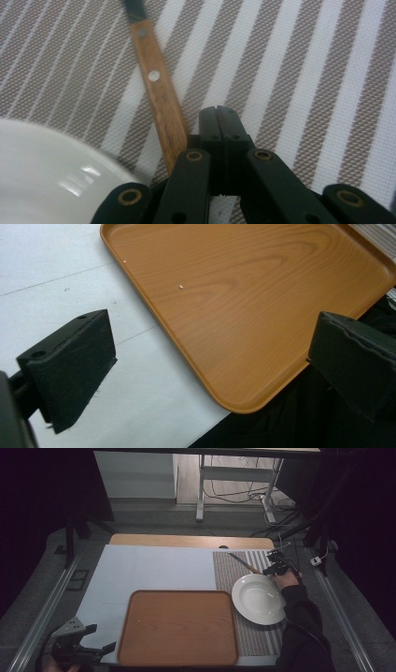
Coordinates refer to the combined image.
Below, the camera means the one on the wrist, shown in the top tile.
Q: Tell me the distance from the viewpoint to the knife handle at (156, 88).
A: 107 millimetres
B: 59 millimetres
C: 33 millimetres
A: A
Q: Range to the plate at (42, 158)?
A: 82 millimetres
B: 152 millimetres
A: A
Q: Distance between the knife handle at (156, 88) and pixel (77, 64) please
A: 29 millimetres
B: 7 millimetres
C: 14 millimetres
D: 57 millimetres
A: D
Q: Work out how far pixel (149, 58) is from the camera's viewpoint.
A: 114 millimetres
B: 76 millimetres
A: A
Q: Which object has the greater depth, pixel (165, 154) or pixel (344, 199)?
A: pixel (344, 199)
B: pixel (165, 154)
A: B
